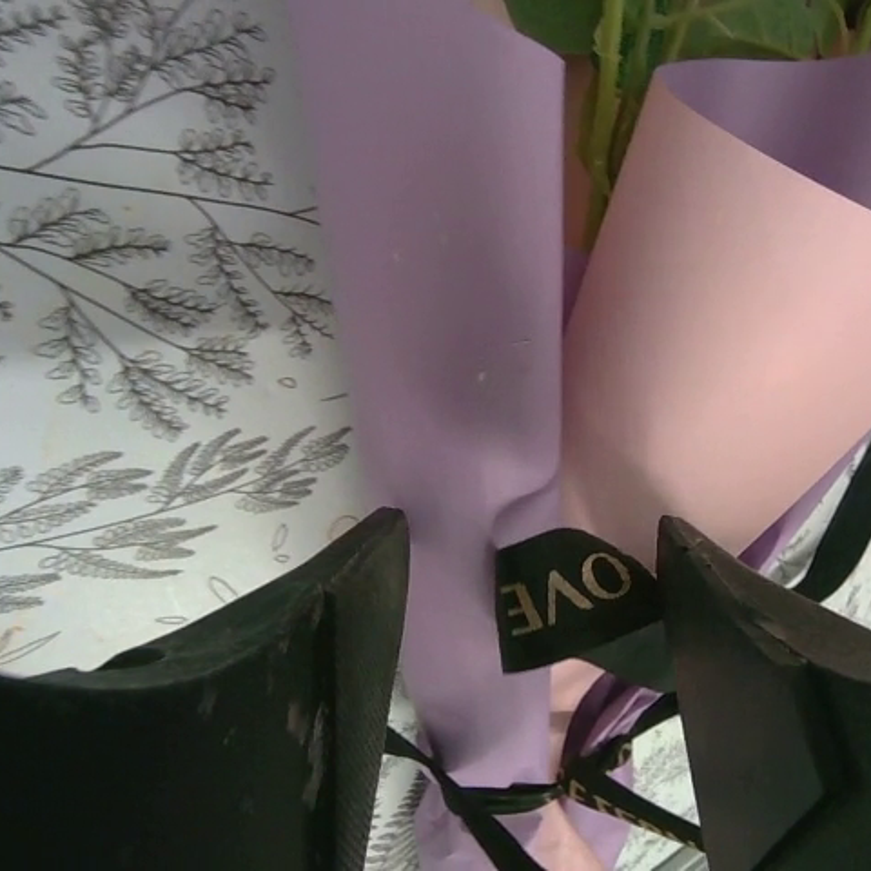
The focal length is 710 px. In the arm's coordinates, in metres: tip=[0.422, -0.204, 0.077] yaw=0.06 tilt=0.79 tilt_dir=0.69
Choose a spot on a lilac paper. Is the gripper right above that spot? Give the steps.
Lilac paper: pixel (432, 104)
Going straight down, the gripper lands at: (513, 514)
Error right in the picture: about -0.015 m
Error up in the picture: about 0.080 m
Picture right, in the arm's axes = (cos(yaw), sin(yaw)) = (cos(0.06), sin(0.06)) = (0.998, 0.060)
Picture up, in the arm's axes = (-sin(yaw), cos(yaw)) = (-0.060, 0.998)
Move = error right * picture right + error up * picture up = -0.015 * (0.998, 0.060) + 0.080 * (-0.060, 0.998) = (-0.020, 0.079) m
Target = tip + move = (0.422, -0.204) + (-0.020, 0.079) = (0.402, -0.125) m
Length of the move = sqrt((-0.020)^2 + 0.079^2) = 0.081 m
Lined up (within 0.02 m)? 0.081 >= 0.02, so no
